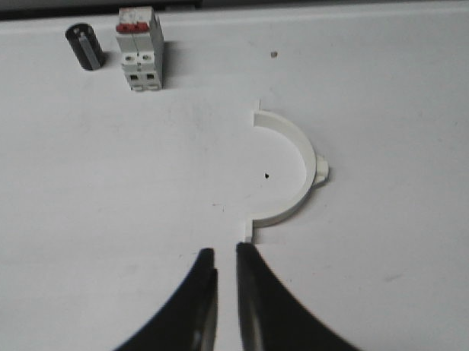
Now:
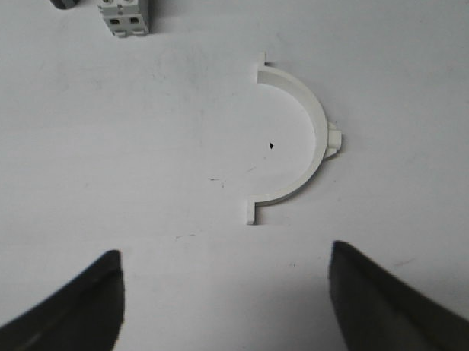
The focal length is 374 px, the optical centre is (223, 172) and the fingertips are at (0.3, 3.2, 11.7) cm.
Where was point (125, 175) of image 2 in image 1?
[135, 202]
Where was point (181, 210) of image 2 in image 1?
[185, 231]
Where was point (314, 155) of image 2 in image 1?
[305, 181]
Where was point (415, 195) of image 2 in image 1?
[398, 217]
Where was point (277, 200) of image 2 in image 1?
[273, 221]
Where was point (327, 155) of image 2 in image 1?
[316, 181]
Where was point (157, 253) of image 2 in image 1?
[162, 270]
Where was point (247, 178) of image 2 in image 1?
[245, 203]
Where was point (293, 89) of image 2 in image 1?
[285, 129]
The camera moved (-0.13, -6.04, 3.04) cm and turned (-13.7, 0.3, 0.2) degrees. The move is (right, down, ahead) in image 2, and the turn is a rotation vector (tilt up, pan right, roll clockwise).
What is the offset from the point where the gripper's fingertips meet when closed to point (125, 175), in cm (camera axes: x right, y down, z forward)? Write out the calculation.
In image 1: (135, 202)
Lens distortion: small
With the camera's turn undone = (135, 202) rotated by (13.7, -0.3, -0.2) degrees = (132, 112)
Shift in y = 112 - 175 = -63 px
Pixels from centre = 112 - 172 = -60 px
Depth = (focal length × move down - pixels from centre × move ahead) / shift = (374 × (-6.04) - (-60) × 3.04) / (-63) = (-2258.96 - (-182.4)) / (-63) = -2076.56 / (-63) = 33.0 cm
Right of the camera = (x - centre x) × depth / focal length = (125 - 223) × 33.0 / 374 = -8.6 cm
Down from the camera = (y - centre y) × depth / focal length = (175 - 172) × 33.0 / 374 = 0.3 cm
From the fingertips = (right, down, depth) - fingertips = (-8.6, 0.3, 33.0) - (0.3, 3.2, 11.7) = (-8.9, -2.9, 21.3) cm
Would the fingertips close on that exact spot? no
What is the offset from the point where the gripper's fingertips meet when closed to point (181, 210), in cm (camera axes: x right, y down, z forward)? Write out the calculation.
In image 1: (185, 231)
Lens distortion: small
With the camera's turn undone = (185, 231) rotated by (13.7, -0.3, -0.2) degrees = (183, 141)
Shift in y = 141 - 210 = -69 px
Pixels from centre = 141 - 172 = -31 px
Depth = (focal length × move down - pixels from centre × move ahead) / shift = (374 × (-6.04) - (-31) × 3.04) / (-69) = (-2258.96 - (-94.24)) / (-69) = -2164.72 / (-69) = 31.4 cm
Right of the camera = (x - centre x) × depth / focal length = (181 - 223) × 31.4 / 374 = -3.5 cm
Down from the camera = (y - centre y) × depth / focal length = (210 - 172) × 31.4 / 374 = 3.2 cm
From the fingertips = (right, down, depth) - fingertips = (-3.5, 3.2, 31.4) - (0.3, 3.2, 11.7) = (-3.8, 0.0, 19.7) cm
Would the fingertips close on that exact spot? no
